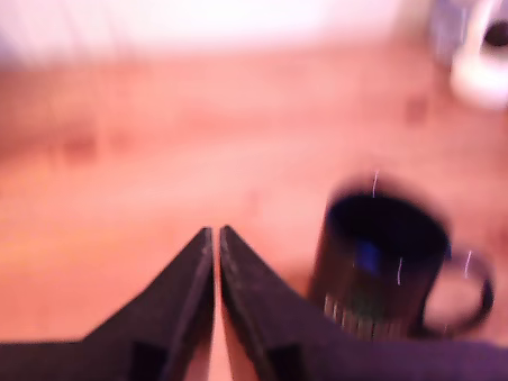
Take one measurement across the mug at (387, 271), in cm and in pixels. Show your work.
True size ≈ 12.9 cm
Opposite edges: (324, 223), (464, 330)
Apparent size = √((464 − 324)² + (330 − 223)²) = 176 px
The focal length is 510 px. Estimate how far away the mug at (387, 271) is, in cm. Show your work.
Distance from the camera = focal length × true size / apparent size = 510 × 12.9 / 176 = 37.4 cm
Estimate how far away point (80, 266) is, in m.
0.428
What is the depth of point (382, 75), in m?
0.734
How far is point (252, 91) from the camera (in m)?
0.681
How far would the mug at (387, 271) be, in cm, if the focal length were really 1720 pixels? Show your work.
Distance from the camera = focal length × true size / apparent size = 1720 × 12.9 / 176 = 126.1 cm
